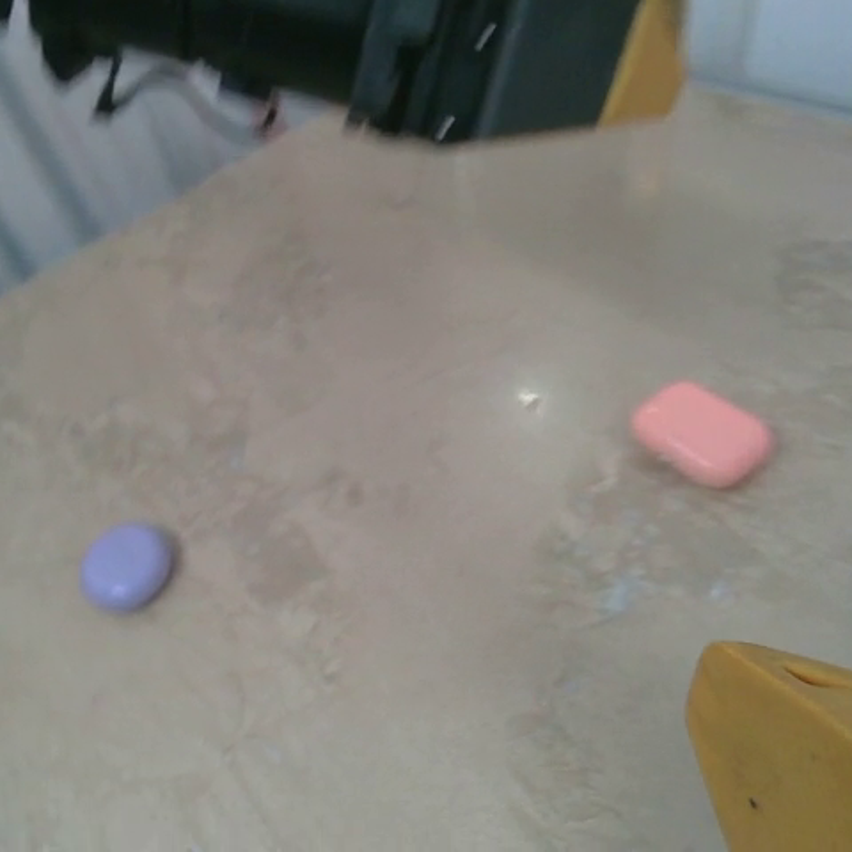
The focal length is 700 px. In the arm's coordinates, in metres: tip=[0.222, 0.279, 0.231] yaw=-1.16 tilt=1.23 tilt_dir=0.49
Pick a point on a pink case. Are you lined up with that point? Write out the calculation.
Pink case: pixel (710, 439)
Where the gripper would land if lowered vertically: below the image
Error right in the image ≈ 0.141 m
Error up in the image ≈ 0.183 m
Image right, in the arm's axes = (cos(yaw), sin(yaw)) = (cos(-1.16), sin(-1.16)) = (0.399, -0.917)
Image up, in the arm's axes = (-sin(yaw), cos(yaw)) = (0.917, 0.399)
Move = error right × image right + error up × image up = 0.141 × (0.399, -0.917) + 0.183 × (0.917, 0.399) = (0.224, -0.056) m
Target = tip + move = (0.222, 0.279) + (0.224, -0.056) = (0.446, 0.223) m
Distance to move = √(0.224² + (-0.056)²) = 0.231 m
Lined up (within 0.02 m)? 0.231 ≥ 0.02, so no
